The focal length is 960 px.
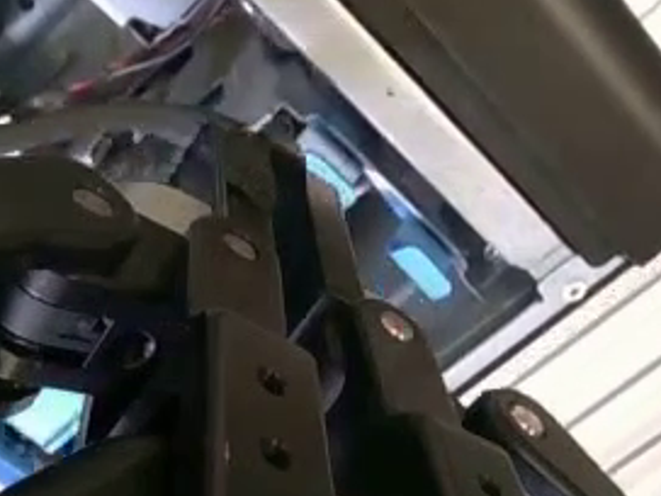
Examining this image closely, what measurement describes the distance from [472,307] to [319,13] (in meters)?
0.084

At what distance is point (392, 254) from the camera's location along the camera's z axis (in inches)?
8.09

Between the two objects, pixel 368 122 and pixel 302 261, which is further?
pixel 368 122

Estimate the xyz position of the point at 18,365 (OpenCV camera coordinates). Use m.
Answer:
(-0.034, 0.013, 0.101)

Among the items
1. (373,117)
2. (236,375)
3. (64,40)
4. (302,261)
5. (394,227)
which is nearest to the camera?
(236,375)

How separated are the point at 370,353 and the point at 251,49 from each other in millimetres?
123

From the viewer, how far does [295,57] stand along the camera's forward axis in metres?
0.203

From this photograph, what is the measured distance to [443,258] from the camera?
0.211 meters

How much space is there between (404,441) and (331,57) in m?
0.091

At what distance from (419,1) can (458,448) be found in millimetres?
96

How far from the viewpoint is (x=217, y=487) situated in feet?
0.246

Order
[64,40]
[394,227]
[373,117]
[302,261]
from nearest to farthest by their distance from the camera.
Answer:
[302,261]
[373,117]
[394,227]
[64,40]

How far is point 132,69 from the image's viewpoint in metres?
0.240

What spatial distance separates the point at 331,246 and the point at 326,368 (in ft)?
0.082

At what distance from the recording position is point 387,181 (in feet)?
0.663

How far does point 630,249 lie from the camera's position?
0.201m

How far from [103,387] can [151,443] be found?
0.024 meters

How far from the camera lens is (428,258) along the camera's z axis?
0.678 ft

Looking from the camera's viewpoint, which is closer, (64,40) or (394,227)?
(394,227)

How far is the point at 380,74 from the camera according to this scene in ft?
0.578

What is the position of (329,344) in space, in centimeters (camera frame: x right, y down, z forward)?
(0.0, 1.2, 12.6)

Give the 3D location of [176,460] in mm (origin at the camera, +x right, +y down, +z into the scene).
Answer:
(-14, 19, 83)

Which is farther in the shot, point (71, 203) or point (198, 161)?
point (198, 161)
